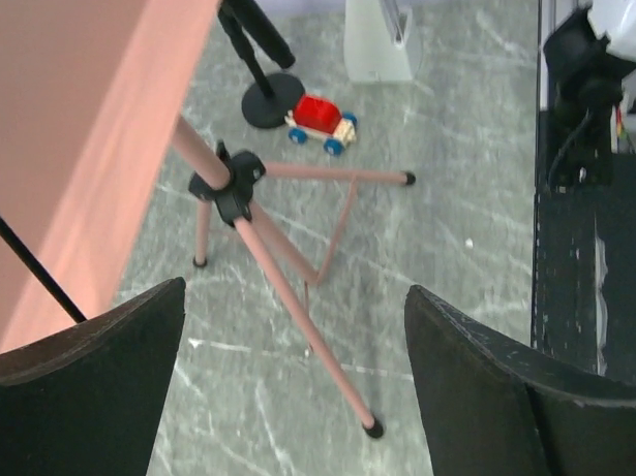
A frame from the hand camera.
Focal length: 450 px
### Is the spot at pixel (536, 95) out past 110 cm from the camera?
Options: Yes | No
No

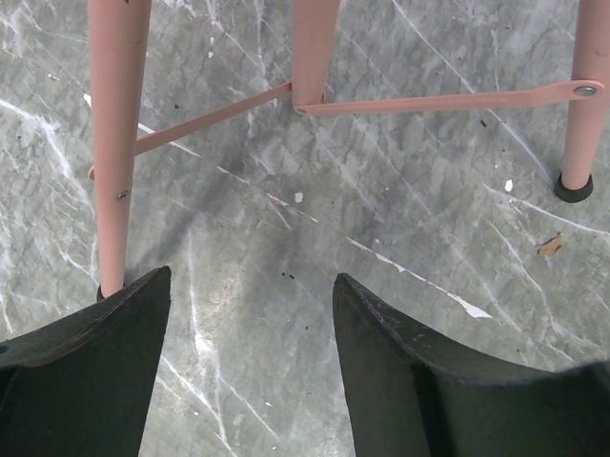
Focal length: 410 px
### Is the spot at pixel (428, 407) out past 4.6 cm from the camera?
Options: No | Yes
Yes

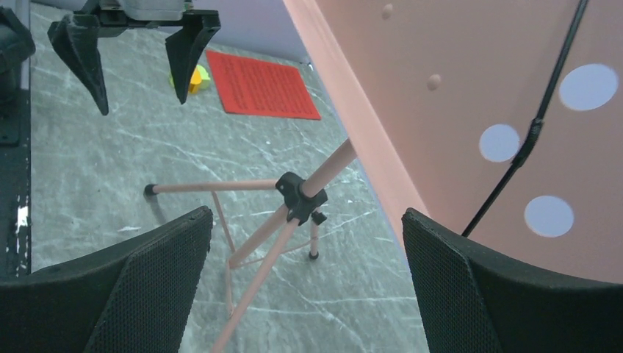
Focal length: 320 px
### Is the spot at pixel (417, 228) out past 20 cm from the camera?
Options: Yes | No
No

